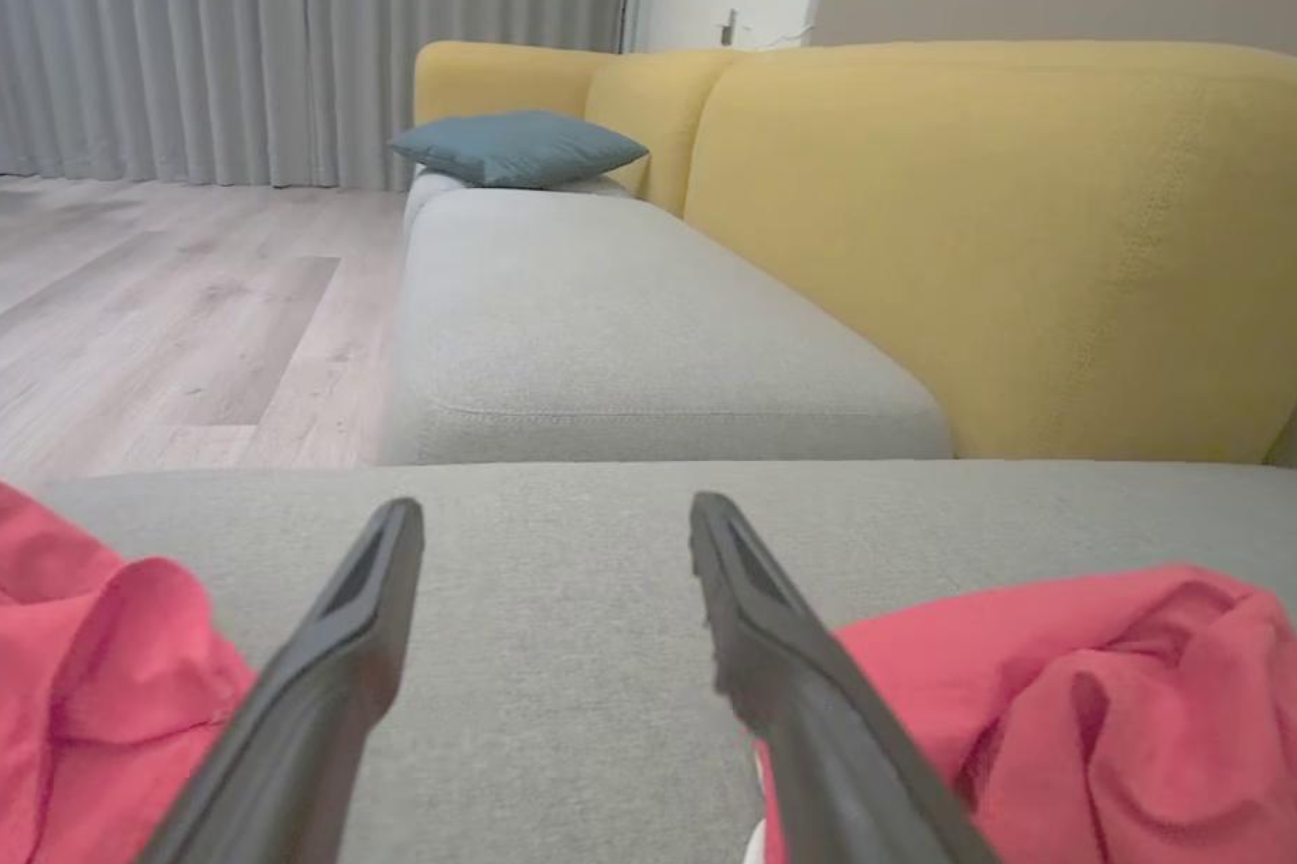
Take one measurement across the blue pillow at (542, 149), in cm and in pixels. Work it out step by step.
True size ≈ 64.5 cm
Edge pixels: (392, 149), (647, 149)
Size in the image = 647 - 392 = 255 px
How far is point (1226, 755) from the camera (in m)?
0.161
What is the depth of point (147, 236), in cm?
235.0
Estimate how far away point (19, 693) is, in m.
0.213
